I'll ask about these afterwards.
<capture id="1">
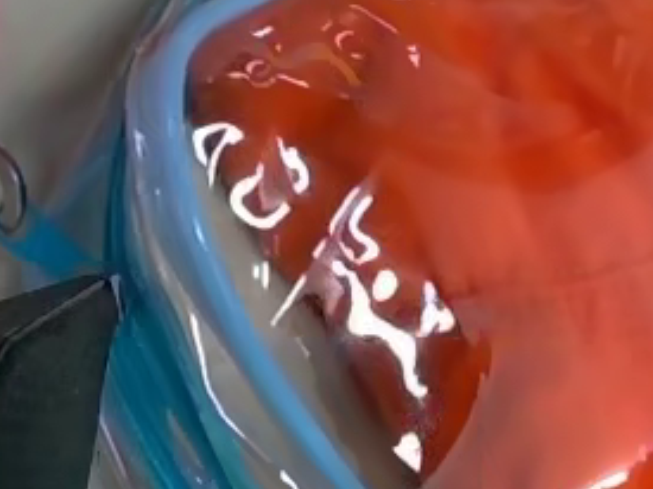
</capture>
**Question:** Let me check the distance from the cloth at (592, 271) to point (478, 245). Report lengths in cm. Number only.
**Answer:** 2.4

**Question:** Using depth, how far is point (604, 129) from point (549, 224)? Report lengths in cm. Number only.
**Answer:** 2.9

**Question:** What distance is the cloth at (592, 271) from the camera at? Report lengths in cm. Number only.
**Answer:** 16.2

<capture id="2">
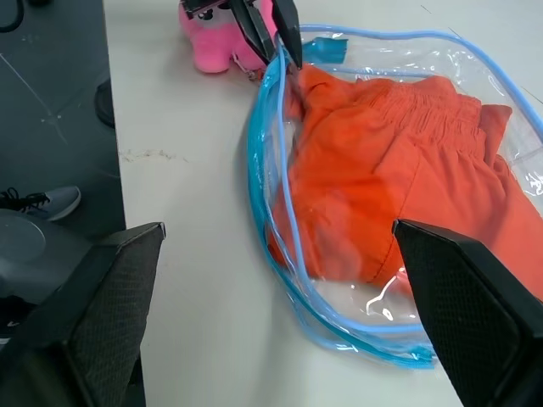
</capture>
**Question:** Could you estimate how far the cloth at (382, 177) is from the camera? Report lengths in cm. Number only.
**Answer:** 21.7

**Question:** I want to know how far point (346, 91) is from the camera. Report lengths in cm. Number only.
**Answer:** 27.1

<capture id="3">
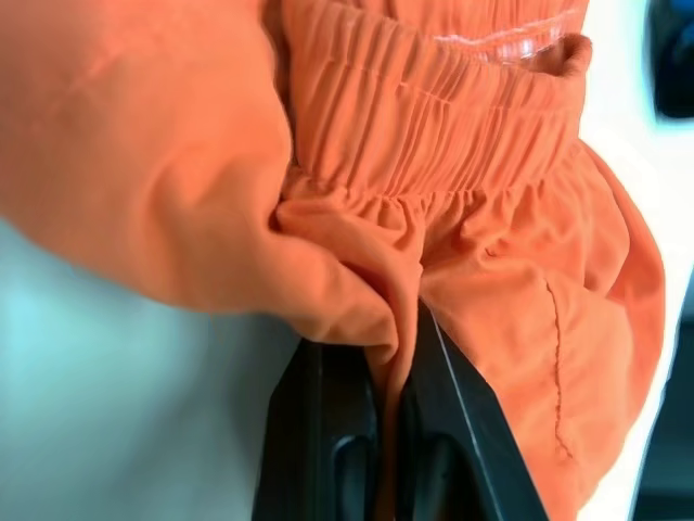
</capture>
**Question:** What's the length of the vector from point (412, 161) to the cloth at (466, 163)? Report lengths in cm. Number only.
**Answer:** 1.8

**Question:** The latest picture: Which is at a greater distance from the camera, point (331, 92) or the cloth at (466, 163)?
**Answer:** cloth at (466, 163)

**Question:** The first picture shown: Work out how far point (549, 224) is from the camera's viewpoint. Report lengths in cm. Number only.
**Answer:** 16.1

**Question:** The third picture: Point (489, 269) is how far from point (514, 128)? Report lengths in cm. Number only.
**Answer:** 3.2

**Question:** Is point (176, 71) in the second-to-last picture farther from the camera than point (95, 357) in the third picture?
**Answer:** yes

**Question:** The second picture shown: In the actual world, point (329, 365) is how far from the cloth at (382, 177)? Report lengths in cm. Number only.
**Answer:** 11.8

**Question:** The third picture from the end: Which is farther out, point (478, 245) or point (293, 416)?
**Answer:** point (478, 245)

